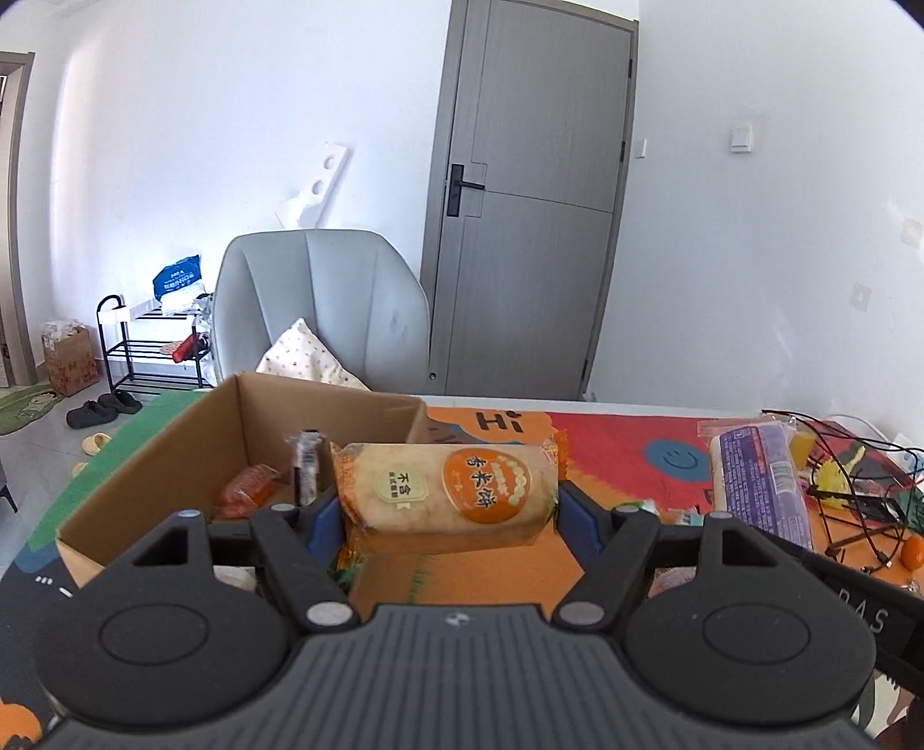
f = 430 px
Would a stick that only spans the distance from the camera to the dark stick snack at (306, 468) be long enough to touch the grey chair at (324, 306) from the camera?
no
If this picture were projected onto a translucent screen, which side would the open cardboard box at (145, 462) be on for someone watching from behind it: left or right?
right
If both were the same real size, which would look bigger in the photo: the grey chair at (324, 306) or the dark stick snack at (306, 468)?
the dark stick snack
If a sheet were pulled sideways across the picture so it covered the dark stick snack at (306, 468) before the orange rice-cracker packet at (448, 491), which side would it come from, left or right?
left
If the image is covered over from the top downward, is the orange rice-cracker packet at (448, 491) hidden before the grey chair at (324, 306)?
no
